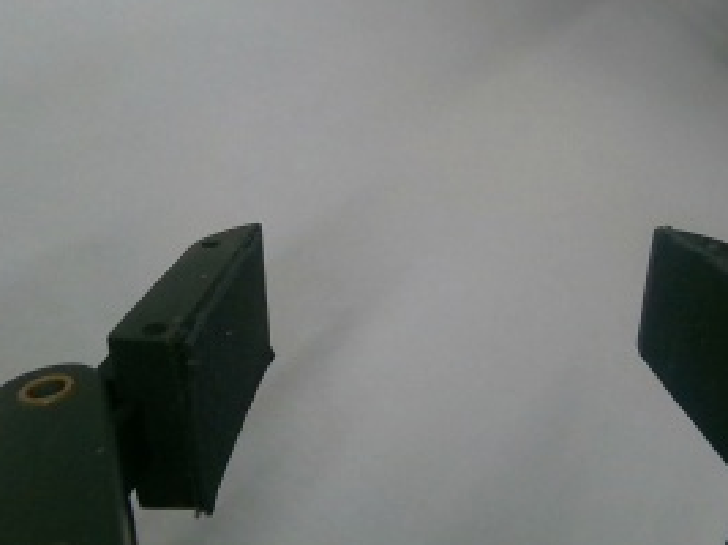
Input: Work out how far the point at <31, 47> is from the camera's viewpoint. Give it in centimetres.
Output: around 16.9 cm
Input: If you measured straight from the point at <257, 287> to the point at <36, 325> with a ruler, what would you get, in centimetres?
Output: around 7.2 cm
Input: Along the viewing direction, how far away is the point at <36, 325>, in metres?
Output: around 0.141 m
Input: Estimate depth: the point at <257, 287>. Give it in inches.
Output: around 3.9 in
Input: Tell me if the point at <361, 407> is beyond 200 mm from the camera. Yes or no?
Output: no
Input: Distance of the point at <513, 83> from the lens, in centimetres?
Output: around 23.3 cm
